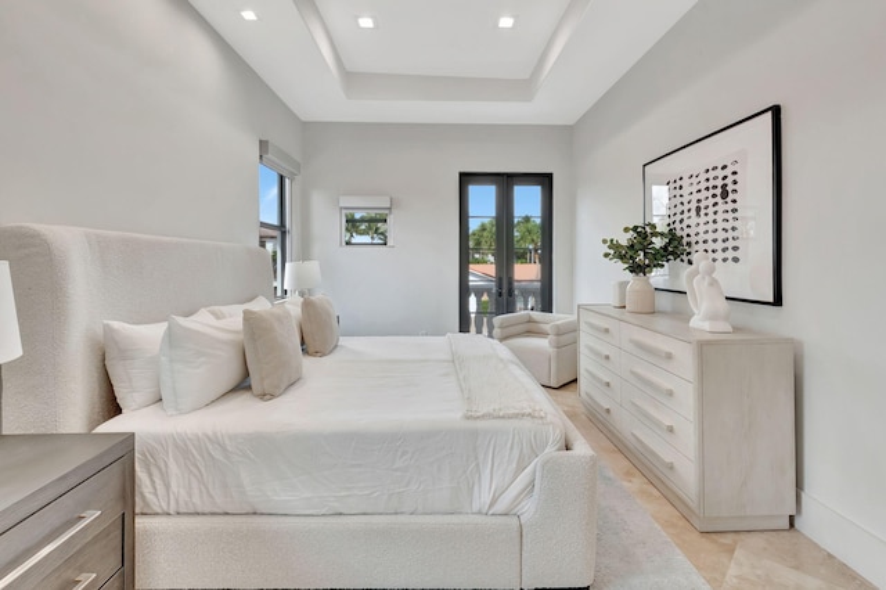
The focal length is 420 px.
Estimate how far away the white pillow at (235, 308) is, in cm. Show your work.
Endpoints: (207, 315), (270, 301)
True span ≈ 35.6 cm
Span in pixels = √((270 - 207)² + (315 - 301)²) = 65 px
Depth = focal length · true span / span in pixels = 420 · 35.6 / 65 = 230.0 cm
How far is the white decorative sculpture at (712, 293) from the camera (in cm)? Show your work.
Endpoints: (704, 253), (710, 332)
True span ≈ 39.2 cm
Span in pixels = √((710 - 704)² + (332 - 253)²) = 79 px
Depth = focal length · true span / span in pixels = 420 · 39.2 / 79 = 208.4 cm
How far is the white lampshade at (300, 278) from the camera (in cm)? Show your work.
Endpoints: (284, 276), (321, 276)
True span ≈ 33.3 cm
Span in pixels = 321 - 284 = 37 px
Depth = focal length · true span / span in pixels = 420 · 33.3 / 37 = 378.0 cm
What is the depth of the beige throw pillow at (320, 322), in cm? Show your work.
Endpoints: (317, 294), (322, 356)
True span ≈ 38.9 cm
Span in pixels = √((322 - 317)² + (356 - 294)²) = 62 px
Depth = focal length · true span / span in pixels = 420 · 38.9 / 62 = 263.5 cm
